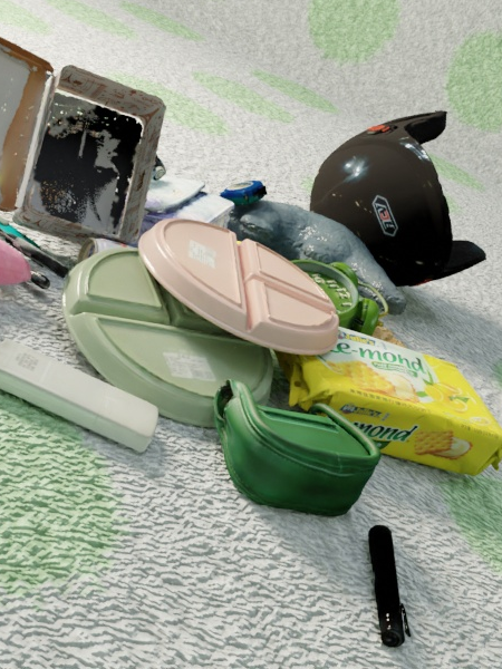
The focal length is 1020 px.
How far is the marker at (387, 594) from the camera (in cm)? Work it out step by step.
Edge pixels: (378, 525), (397, 646)
True size parallel to the image plane ~ 9.6 cm
Size in the image = sqrt((397 - 378)**2 + (646 - 525)**2) = 122 px
Distance from the camera = focal length * true size / size in the image = 1020 * 9.6 / 122 = 80.3 cm
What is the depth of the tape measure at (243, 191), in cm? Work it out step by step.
Edge pixels: (220, 197), (265, 185)
True size parallel to the image plane ~ 6.1 cm
Size in the image = sqrt((265 - 220)**2 + (197 - 185)**2) = 47 px
Distance from the camera = focal length * true size / size in the image = 1020 * 6.1 / 47 = 132.4 cm
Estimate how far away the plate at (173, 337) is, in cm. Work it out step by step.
Edge pixels: (80, 262), (266, 401)
True size parallel to the image plane ~ 22.5 cm
Size in the image = sqrt((266 - 80)**2 + (401 - 262)**2) = 232 px
Distance from the camera = focal length * true size / size in the image = 1020 * 22.5 / 232 = 98.9 cm
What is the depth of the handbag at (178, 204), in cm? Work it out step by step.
Edge pixels: (141, 219), (232, 205)
True size parallel to the image plane ~ 11.4 cm
Size in the image = sqrt((232 - 141)**2 + (219 - 205)**2) = 92 px
Distance from the camera = focal length * true size / size in the image = 1020 * 11.4 / 92 = 126.4 cm
